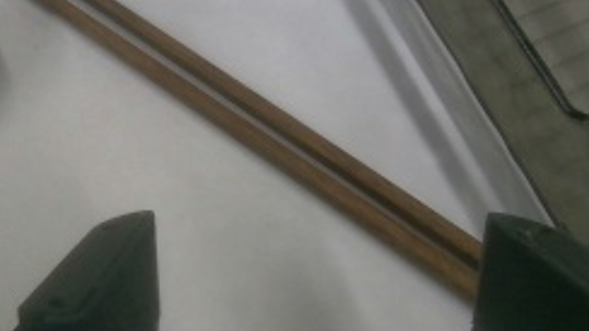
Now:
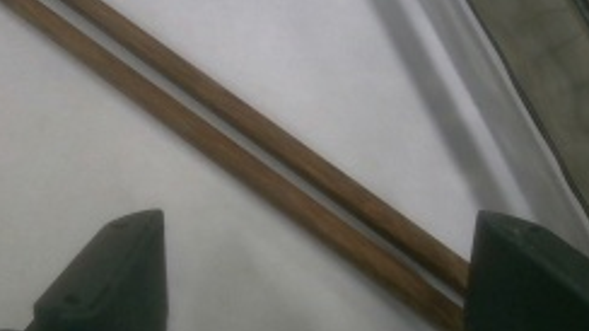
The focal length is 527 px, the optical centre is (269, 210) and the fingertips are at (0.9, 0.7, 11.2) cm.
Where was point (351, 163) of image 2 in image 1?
[346, 142]
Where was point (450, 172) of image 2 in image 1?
[422, 149]
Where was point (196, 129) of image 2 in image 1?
[228, 119]
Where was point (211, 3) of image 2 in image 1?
[234, 26]
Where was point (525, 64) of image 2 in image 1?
[475, 67]
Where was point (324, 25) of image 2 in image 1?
[322, 41]
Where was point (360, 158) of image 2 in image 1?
[354, 138]
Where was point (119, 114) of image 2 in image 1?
[167, 109]
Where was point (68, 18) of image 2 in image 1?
[126, 38]
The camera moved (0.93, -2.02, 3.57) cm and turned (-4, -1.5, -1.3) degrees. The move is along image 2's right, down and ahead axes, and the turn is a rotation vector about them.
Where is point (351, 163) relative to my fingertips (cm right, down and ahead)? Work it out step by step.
Match in image 1: (346, 142)
Lens distortion: small
Corrected for the turn = (346, 142) rotated by (4, 1.5, 1.3) degrees = (363, 106)
Parallax in y = 106 - 163 = -57 px
Pixels from centre = 106 - 210 = -104 px
Depth = (focal length * move down - pixels from centre * move ahead) / parallax = (527 * (-2.02) - (-104) * 3.57) / (-57) = (-1064.54 - (-371.28)) / (-57) = -693.26 / (-57) = 12.2 cm
Right of the camera = (x - centre x) * depth / focal length = (351 - 269) * 12.2 / 527 = 1.9 cm
Down from the camera = (y - centre y) * depth / focal length = (163 - 210) * 12.2 / 527 = -1.1 cm
Offset = (right, down, depth) - fingertips = (1.9, -1.1, 12.2) - (0.9, 0.7, 11.2) = (1.0, -1.8, 1.0) cm
Between the fingers? maybe
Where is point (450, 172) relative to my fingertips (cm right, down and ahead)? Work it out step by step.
Match in image 1: (422, 149)
Lens distortion: small
Corrected for the turn = (422, 149) rotated by (4, 1.5, 1.3) degrees = (441, 114)
Parallax in y = 114 - 172 = -58 px
Pixels from centre = 114 - 210 = -96 px
Depth = (focal length * move down - pixels from centre * move ahead) / parallax = (527 * (-2.02) - (-96) * 3.57) / (-58) = (-1064.54 - (-342.72)) / (-58) = -721.82 / (-58) = 12.4 cm
Right of the camera = (x - centre x) * depth / focal length = (450 - 269) * 12.4 / 527 = 4.3 cm
Down from the camera = (y - centre y) * depth / focal length = (172 - 210) * 12.4 / 527 = -0.9 cm
Offset = (right, down, depth) - fingertips = (4.3, -0.9, 12.4) - (0.9, 0.7, 11.2) = (3.4, -1.6, 1.2) cm
Between the fingers? no
